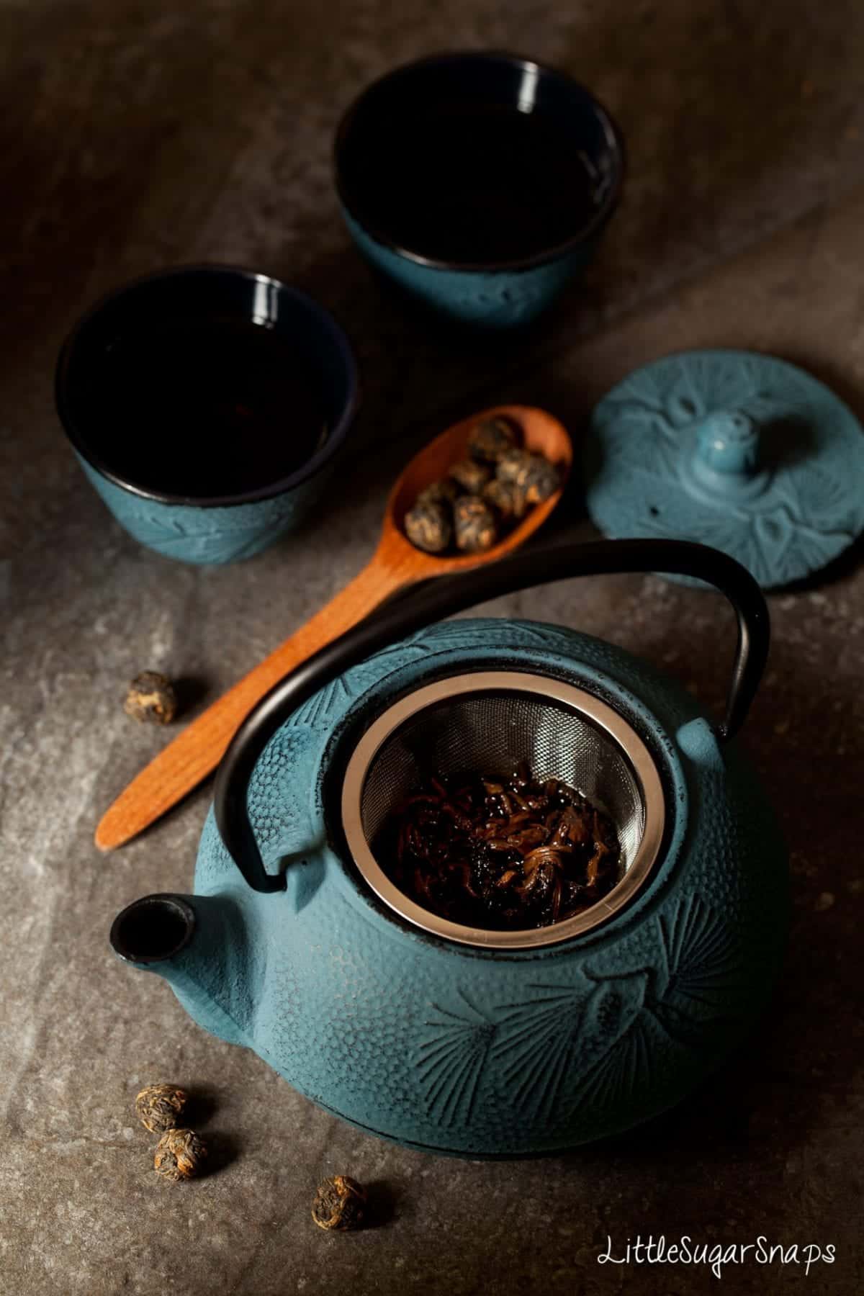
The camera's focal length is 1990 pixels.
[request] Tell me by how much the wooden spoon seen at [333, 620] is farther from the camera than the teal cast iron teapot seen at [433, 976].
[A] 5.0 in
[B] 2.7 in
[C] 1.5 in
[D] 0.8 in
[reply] A
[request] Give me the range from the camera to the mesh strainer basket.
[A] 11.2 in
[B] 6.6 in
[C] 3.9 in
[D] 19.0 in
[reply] D
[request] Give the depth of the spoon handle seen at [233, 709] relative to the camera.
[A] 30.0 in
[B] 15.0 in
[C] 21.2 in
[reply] C
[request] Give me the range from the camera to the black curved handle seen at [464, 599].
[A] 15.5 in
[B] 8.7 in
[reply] A
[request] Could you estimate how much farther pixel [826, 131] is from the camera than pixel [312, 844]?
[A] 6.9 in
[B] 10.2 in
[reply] B
